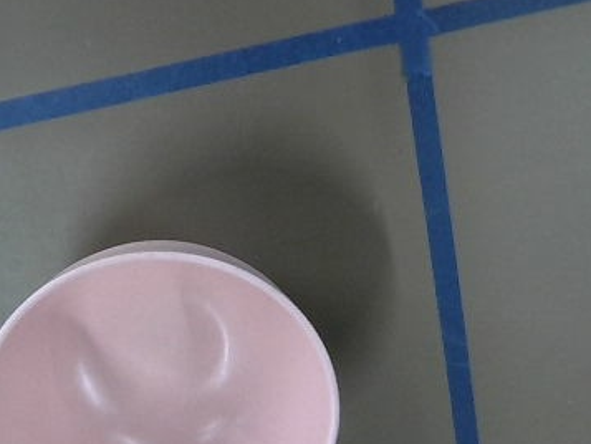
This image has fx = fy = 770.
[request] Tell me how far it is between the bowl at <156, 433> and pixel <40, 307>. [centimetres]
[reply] Around 8 centimetres.
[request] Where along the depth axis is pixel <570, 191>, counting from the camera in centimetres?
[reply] Around 30 centimetres.
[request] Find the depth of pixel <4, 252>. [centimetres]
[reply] About 28 centimetres.
